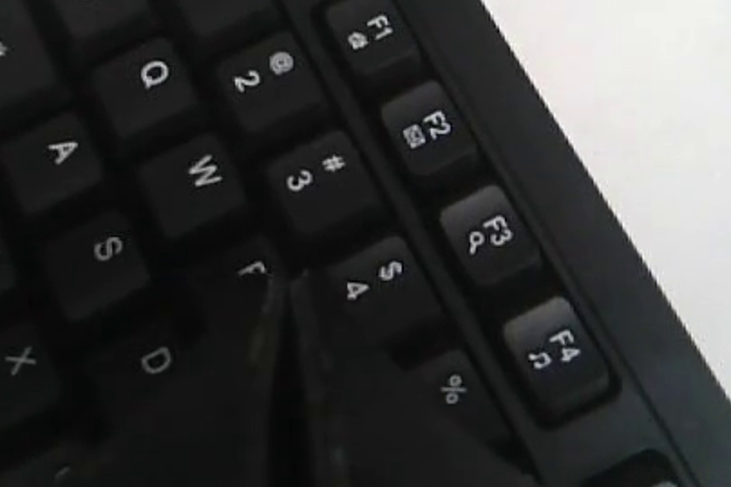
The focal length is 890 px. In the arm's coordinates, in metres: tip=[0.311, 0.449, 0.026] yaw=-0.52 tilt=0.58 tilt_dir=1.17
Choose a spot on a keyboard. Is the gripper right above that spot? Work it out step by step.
Keyboard: at (216, 67)
Going straight down, the gripper lands at: (289, 382)
Offset right in the picture ≈ -0.012 m
Offset up in the picture ≈ 0.049 m
Picture right, in the arm's axes = (cos(yaw), sin(yaw)) = (cos(-0.52), sin(-0.52)) = (0.868, -0.497)
Picture up, in the arm's axes = (-sin(yaw), cos(yaw)) = (0.497, 0.868)
Move = offset right * picture right + offset up * picture up = -0.012 * (0.868, -0.497) + 0.049 * (0.497, 0.868) = (0.014, 0.048) m
New position = tip + move = (0.311, 0.449) + (0.014, 0.048) = (0.325, 0.497) m
Length of the move = sqrt(0.014^2 + 0.048^2) = 0.050 m
Lined up (within 0.02 m)? 0.050 >= 0.02, so no
